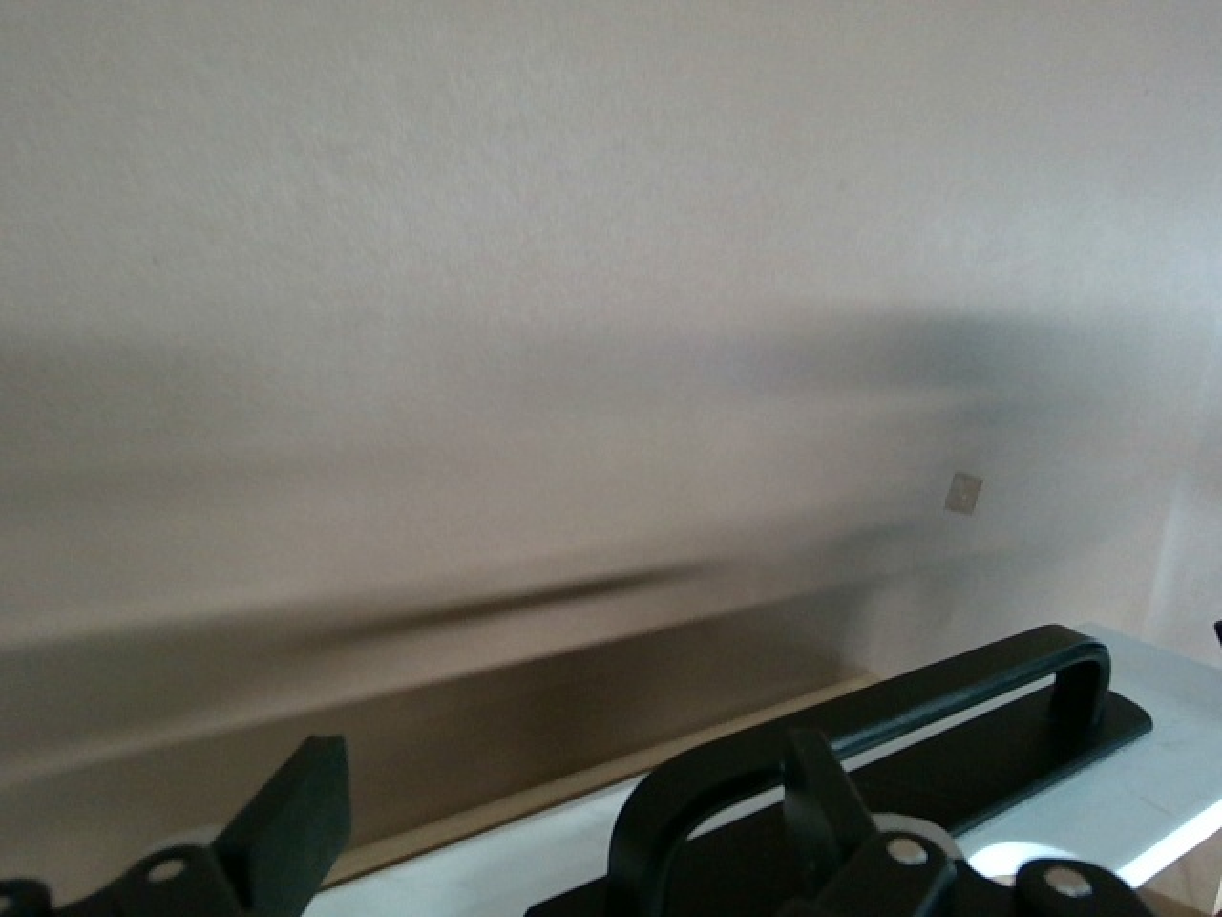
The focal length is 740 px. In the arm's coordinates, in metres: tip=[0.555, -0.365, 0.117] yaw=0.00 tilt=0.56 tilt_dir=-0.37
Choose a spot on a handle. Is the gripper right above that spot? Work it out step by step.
Handle: pixel (732, 768)
Going straight down, the gripper lands at: (415, 561)
Offset right in the image ≈ 0.047 m
Offset up in the image ≈ -0.025 m
Image right, in the arm's axes = (cos(yaw), sin(yaw)) = (cos(0.00), sin(0.00)) = (1.000, 0.000)
Image up, in the arm's axes = (-sin(yaw), cos(yaw)) = (0.000, 1.000)
Move = offset right × image right + offset up × image up = 0.047 × (1.000, 0.000) + (-0.025) × (0.000, 1.000) = (0.047, -0.025) m
New position = tip + move = (0.555, -0.365) + (0.047, -0.025) = (0.602, -0.390) m
Length of the move = √(0.047² + (-0.025)²) = 0.053 m
Lined up (within 0.02 m)? 0.053 ≥ 0.02, so no
